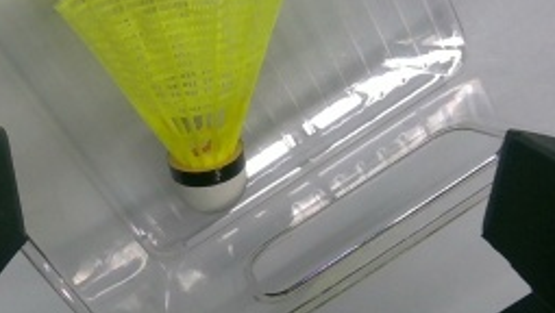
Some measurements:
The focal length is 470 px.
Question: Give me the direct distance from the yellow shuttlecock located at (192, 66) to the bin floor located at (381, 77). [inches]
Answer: It's about 3.3 inches.

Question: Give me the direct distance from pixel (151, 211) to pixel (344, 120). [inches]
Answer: It's about 3.4 inches.

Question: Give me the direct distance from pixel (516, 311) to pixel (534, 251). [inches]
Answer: It's about 9.8 inches.

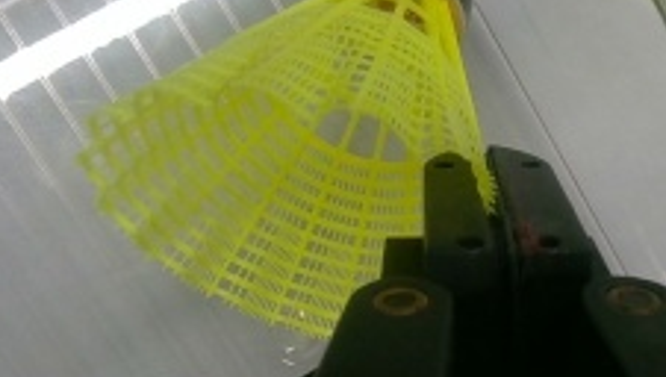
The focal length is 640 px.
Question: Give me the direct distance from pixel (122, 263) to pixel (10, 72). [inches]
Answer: It's about 1.9 inches.

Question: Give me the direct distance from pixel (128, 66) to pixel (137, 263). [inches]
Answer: It's about 1.7 inches.

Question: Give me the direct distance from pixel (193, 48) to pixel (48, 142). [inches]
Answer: It's about 1.5 inches.

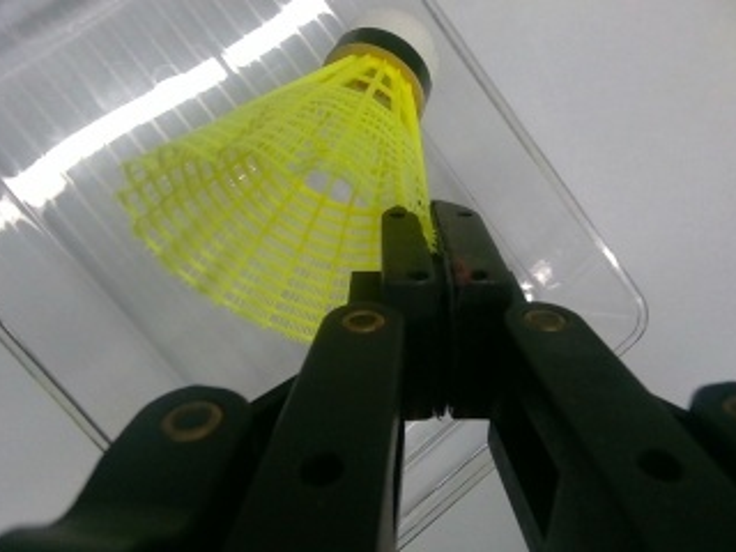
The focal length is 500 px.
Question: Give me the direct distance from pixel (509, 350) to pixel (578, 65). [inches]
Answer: It's about 8.3 inches.

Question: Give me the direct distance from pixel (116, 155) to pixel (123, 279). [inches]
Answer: It's about 2.0 inches.

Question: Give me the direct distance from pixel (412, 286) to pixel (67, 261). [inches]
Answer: It's about 7.1 inches.

